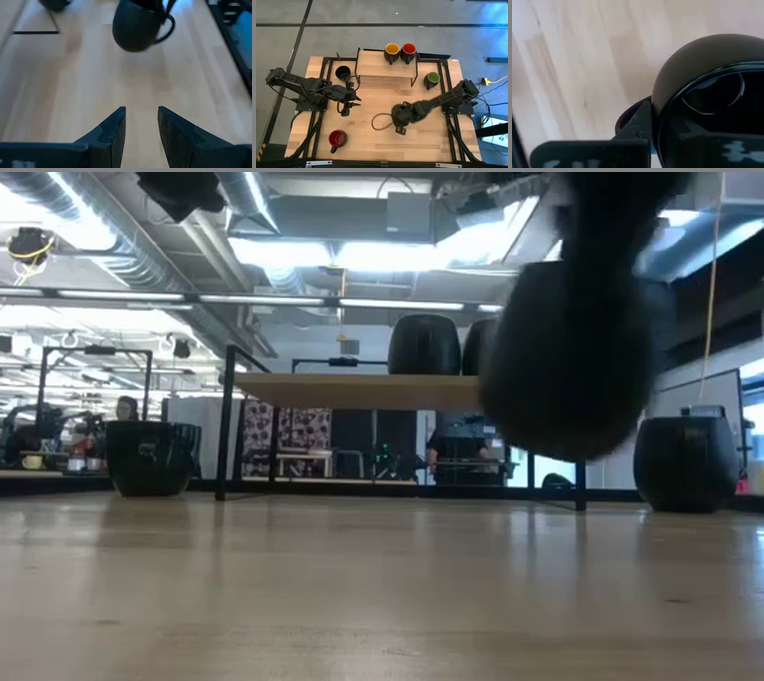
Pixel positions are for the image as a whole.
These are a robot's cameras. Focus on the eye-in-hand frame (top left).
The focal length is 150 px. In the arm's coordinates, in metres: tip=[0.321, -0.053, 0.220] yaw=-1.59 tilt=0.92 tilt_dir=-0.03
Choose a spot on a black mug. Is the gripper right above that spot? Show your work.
Black mug: pixel (135, 25)
Spot straight below the gripper: (131, 156)
Error right in the picture: about 0.005 m
Error up in the picture: about 0.199 m
Picture right, in the arm's axes = (cos(yaw), sin(yaw)) = (cos(-1.59), sin(-1.59)) = (-0.019, -1.000)
Picture up, in the arm's axes = (-sin(yaw), cos(yaw)) = (1.000, -0.019)
Move = error right * picture right + error up * picture up = 0.005 * (-0.019, -1.000) + 0.199 * (1.000, -0.019) = (0.199, -0.009) m
New position = tip + move = (0.321, -0.053) + (0.199, -0.009) = (0.520, -0.062) m
Length of the move = sqrt(0.199^2 + (-0.009)^2) = 0.199 m
Lined up (within 0.02 m)? 0.199 >= 0.02, so no
